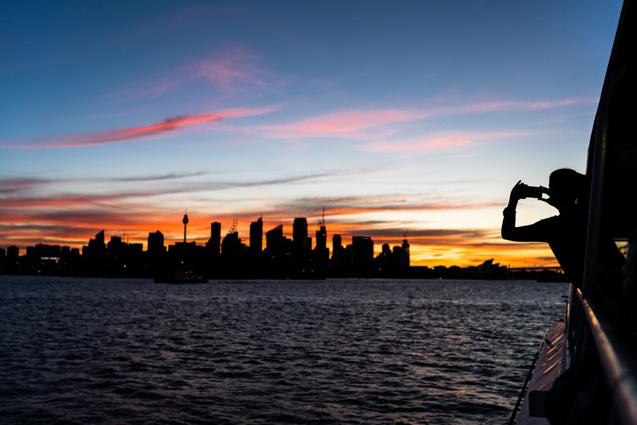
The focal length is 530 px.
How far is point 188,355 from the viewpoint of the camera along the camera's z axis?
3088 centimetres

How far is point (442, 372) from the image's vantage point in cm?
2569

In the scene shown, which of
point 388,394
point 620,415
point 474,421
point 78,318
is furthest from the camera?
point 78,318

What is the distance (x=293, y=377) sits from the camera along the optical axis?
77.9 ft

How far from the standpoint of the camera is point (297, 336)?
41.6 metres

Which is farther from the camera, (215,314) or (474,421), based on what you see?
(215,314)

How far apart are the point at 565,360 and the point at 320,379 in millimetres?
17287

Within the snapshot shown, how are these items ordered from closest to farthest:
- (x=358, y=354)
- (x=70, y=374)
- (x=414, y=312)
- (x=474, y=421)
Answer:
(x=474, y=421), (x=70, y=374), (x=358, y=354), (x=414, y=312)

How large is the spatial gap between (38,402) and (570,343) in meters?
18.1

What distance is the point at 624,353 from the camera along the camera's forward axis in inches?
64.7

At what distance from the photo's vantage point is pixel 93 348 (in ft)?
111

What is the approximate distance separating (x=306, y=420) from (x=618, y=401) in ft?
54.9

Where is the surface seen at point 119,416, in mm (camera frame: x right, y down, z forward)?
(-6383, 6546, 17047)

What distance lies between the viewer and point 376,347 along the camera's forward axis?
3472 centimetres

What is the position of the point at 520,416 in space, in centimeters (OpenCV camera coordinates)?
(326, 329, 858)

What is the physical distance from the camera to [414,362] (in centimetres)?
2873

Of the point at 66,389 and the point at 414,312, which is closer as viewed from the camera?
the point at 66,389

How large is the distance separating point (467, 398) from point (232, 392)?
896cm

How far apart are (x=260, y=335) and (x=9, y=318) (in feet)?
108

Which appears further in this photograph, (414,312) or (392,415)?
(414,312)

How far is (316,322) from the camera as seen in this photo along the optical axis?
54.5 metres

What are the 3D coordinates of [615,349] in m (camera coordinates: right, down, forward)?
(0.95, 0.44, 1.70)

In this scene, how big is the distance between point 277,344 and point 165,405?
1803 cm
